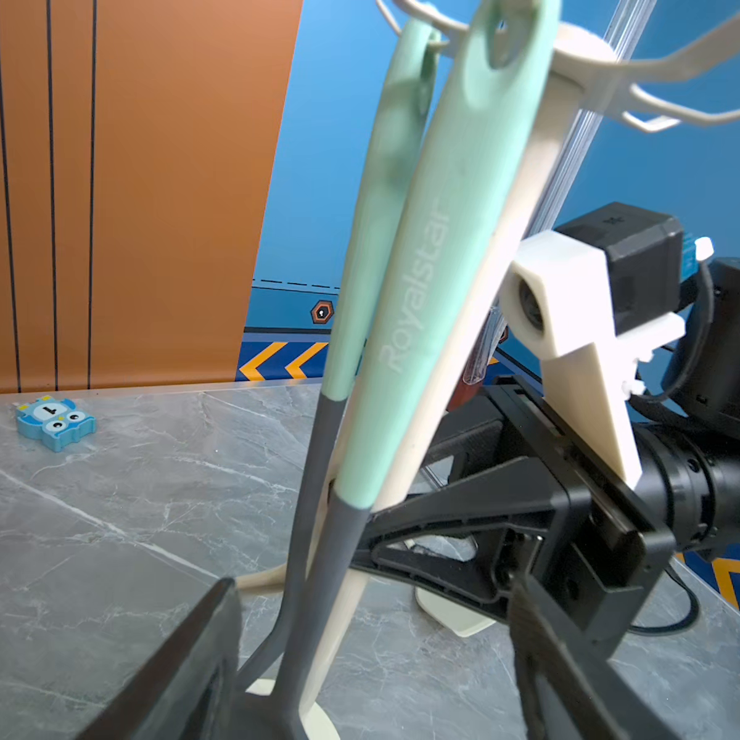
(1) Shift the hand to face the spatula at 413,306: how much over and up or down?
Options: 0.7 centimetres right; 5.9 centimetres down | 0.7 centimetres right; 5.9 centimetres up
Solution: 0.7 centimetres right; 5.9 centimetres up
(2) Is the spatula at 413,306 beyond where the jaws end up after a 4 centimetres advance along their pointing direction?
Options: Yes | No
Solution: No
